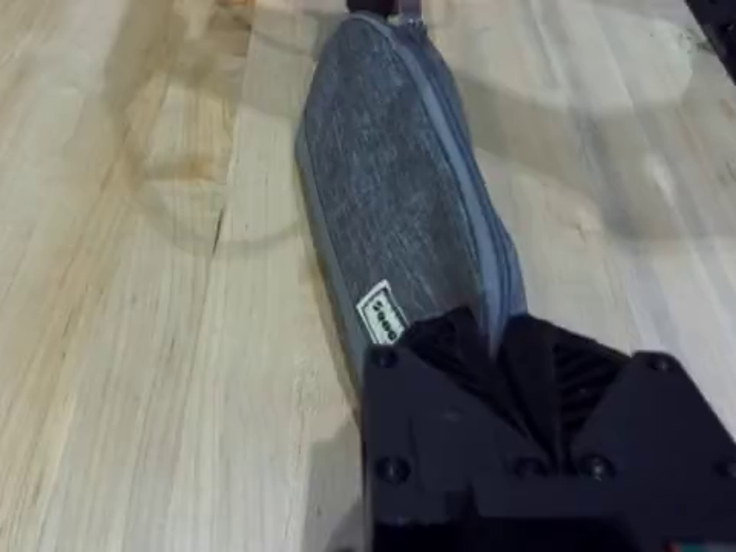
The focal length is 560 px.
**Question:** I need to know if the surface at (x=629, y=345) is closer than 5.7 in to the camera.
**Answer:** No

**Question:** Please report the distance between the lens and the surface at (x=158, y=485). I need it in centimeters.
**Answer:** 22.3 cm

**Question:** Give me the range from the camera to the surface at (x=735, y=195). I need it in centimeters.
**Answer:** 37.8 cm

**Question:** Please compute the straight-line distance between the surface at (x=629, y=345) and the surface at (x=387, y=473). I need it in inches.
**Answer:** 9.2 in

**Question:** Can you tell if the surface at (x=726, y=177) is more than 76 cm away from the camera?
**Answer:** No

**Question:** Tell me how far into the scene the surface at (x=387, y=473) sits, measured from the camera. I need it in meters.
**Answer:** 0.105 m

